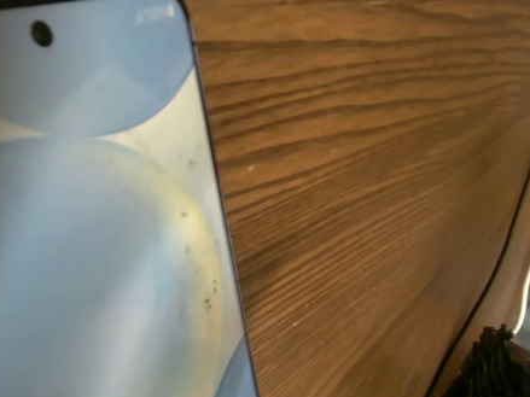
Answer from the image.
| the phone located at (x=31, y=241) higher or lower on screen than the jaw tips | higher |
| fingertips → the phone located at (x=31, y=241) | 0.056 m |
